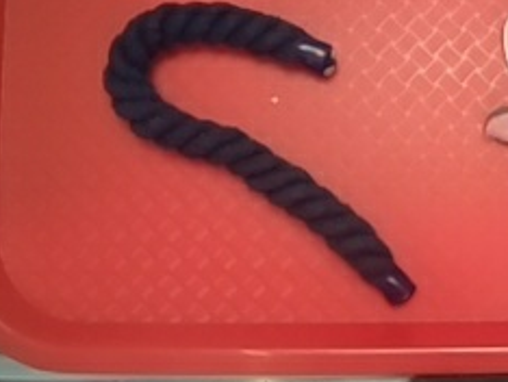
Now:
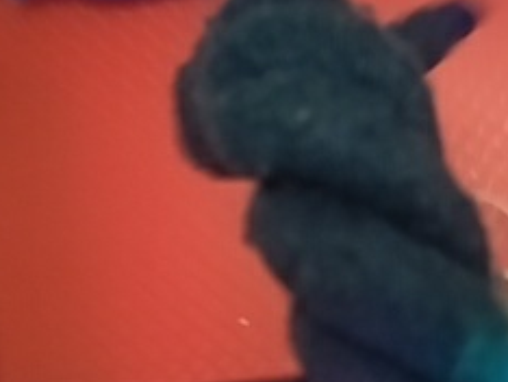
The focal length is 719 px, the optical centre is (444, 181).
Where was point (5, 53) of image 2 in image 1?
out of view
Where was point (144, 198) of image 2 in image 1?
out of view
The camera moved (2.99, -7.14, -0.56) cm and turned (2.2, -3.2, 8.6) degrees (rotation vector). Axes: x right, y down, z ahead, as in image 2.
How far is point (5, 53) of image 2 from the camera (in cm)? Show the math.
Same point in image 1: out of view, so can't triangulate
Depth by eye ≈ 32.1 cm
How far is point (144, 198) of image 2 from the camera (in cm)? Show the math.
Same point in image 1: out of view, so can't triangulate
Depth by eye ≈ 30.9 cm
